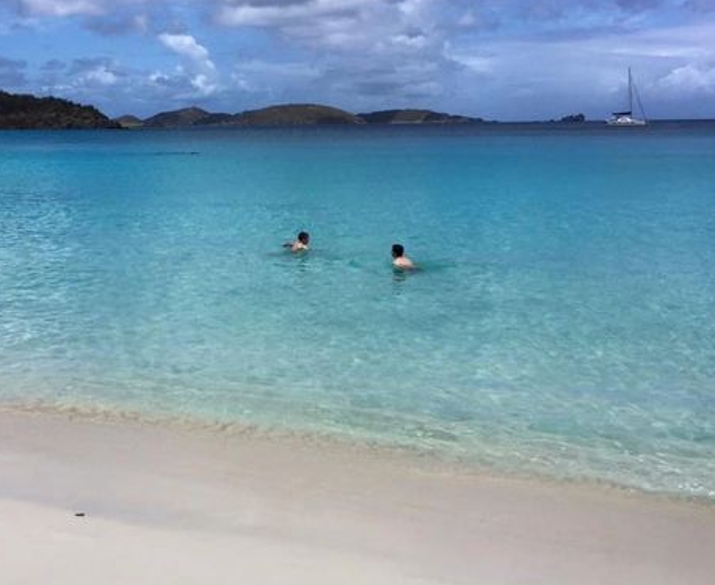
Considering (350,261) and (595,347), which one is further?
(350,261)

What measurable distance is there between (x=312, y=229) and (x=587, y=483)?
18.7 metres

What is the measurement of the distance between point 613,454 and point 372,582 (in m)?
3.64

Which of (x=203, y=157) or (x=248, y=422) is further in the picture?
(x=203, y=157)

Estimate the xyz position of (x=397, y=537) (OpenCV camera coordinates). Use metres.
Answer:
(0.30, 1.83, 6.26)

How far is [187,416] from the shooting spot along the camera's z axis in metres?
9.19

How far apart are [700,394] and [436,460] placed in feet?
13.1

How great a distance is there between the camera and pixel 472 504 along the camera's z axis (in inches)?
272

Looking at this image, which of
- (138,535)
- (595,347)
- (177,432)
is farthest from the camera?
(595,347)

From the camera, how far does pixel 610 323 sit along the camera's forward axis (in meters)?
13.5

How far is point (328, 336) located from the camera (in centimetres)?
1268

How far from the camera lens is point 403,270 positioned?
713 inches

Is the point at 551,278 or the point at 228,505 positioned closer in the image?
the point at 228,505

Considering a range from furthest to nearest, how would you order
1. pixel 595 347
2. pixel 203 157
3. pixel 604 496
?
1. pixel 203 157
2. pixel 595 347
3. pixel 604 496

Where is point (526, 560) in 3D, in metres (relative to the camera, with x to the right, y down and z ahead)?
(1.19, 1.90, 5.94)

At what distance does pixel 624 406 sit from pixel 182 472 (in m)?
5.13

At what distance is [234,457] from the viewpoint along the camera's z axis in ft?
26.0

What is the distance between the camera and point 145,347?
12.0 metres

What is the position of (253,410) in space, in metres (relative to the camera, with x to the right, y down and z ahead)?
(-1.19, 1.33, 9.39)

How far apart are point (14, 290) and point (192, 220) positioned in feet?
42.2

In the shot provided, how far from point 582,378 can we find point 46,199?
30.9 meters

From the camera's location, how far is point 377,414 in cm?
930

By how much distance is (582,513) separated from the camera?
268 inches
